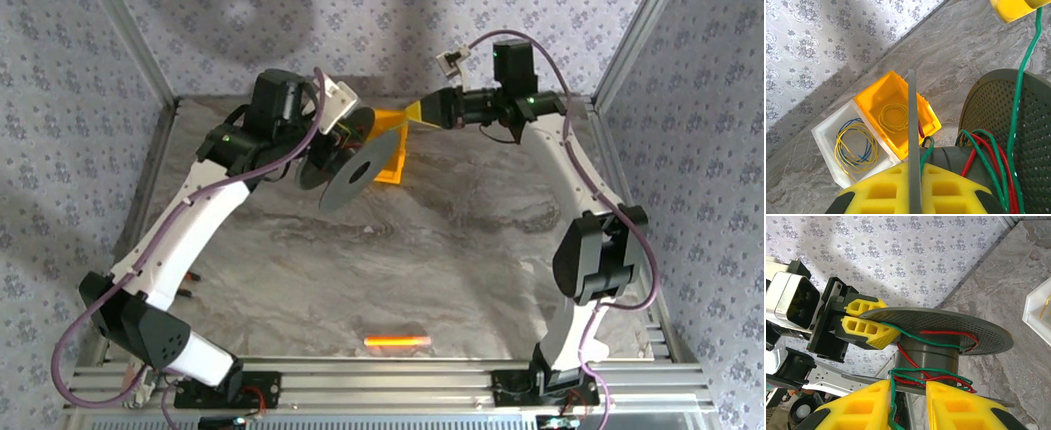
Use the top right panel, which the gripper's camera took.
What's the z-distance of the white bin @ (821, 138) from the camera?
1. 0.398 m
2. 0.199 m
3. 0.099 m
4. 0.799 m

1. 0.398 m

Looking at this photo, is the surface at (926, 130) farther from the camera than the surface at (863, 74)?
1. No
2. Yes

1. No

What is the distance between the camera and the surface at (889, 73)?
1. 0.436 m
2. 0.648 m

1. 0.436 m

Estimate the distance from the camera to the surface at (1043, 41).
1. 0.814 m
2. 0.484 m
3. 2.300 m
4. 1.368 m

2. 0.484 m

